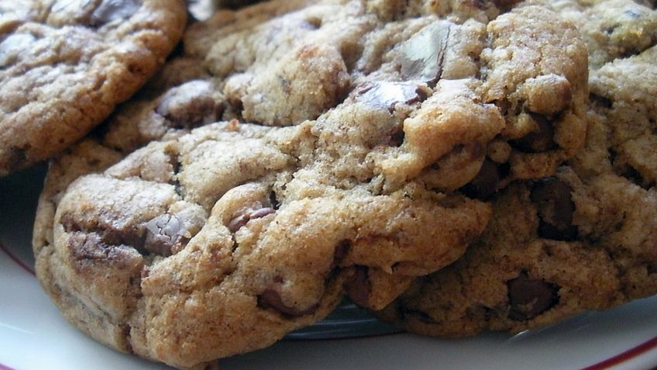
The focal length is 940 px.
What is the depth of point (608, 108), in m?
0.15
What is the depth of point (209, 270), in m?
0.14
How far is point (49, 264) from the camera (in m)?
0.16
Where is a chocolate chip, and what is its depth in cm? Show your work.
Location: (391, 94)
Opposite edges: (356, 95), (428, 92)
Apparent size = √((428 - 356)² + (95 - 92)²) = 72 px
Actual size ≈ 1.1 cm
Depth = focal length × actual size / apparent size = 940 × 1.1 / 72 = 14.4 cm
